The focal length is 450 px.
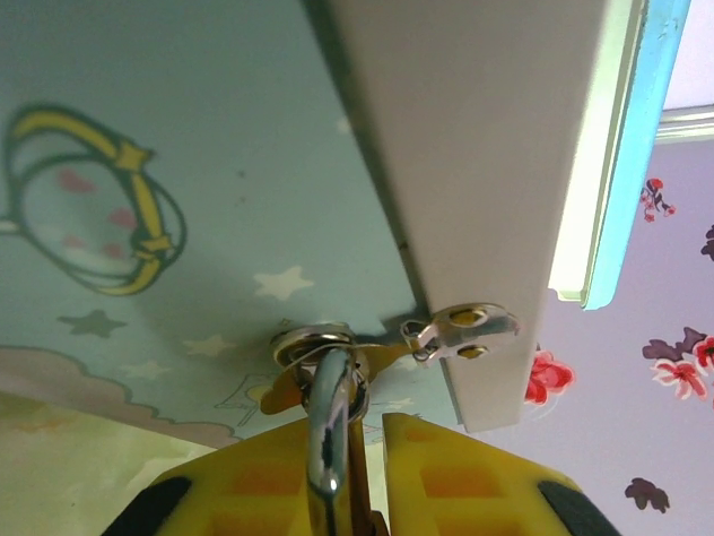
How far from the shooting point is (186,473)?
6.6 centimetres

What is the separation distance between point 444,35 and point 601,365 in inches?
24.49

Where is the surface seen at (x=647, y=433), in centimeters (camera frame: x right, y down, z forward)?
(34.3, 19.5, 51.8)

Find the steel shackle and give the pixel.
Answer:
(328, 422)

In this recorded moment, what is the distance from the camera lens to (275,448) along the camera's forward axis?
0.240 feet

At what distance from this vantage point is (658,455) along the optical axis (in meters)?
0.507

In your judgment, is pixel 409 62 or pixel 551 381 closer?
pixel 409 62

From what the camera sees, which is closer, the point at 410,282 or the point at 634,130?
the point at 410,282

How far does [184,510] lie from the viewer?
57mm

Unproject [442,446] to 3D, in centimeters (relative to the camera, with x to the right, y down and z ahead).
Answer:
(1.4, 3.0, 7.4)

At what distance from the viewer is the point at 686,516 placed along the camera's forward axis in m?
0.479

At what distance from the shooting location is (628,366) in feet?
1.810

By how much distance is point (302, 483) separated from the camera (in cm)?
6.3

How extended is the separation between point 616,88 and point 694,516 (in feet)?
1.640

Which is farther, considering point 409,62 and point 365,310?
point 365,310

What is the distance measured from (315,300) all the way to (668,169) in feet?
2.452

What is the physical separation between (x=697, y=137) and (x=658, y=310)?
27.5 centimetres

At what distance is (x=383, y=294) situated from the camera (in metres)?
0.065
